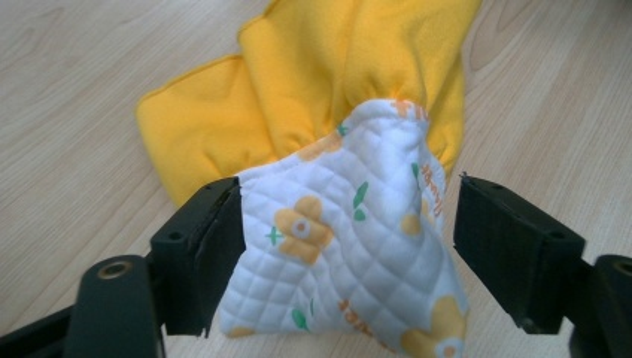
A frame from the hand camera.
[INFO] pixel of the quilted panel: (x=351, y=252)
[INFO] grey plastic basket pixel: Not in frame
